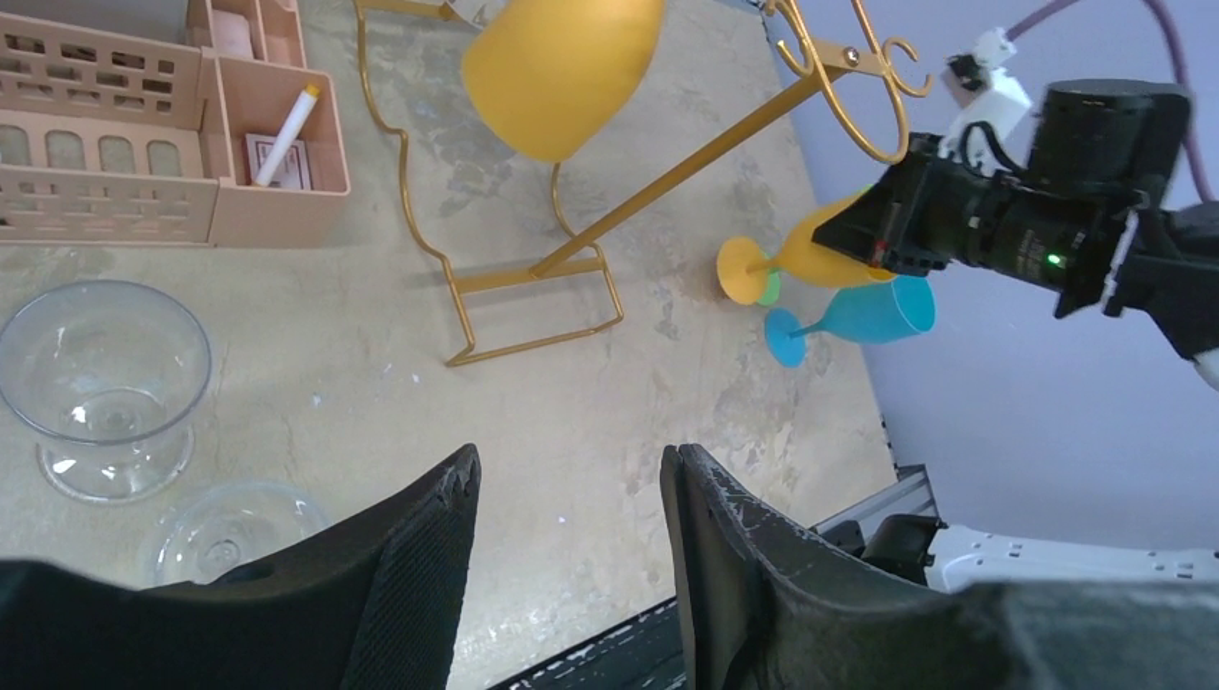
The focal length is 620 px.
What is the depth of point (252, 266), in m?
0.41
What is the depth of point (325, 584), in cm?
6.8
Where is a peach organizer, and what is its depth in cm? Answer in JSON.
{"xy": [128, 111], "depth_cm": 37.7}
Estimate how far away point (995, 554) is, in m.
0.53
